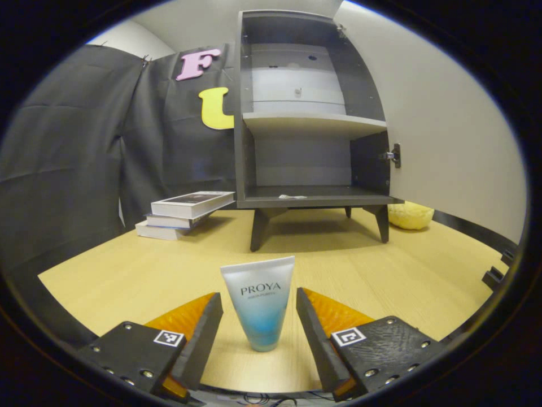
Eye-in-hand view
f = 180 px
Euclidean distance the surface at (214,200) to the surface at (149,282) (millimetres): 384
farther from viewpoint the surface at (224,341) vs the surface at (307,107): surface at (307,107)
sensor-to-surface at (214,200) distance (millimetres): 601
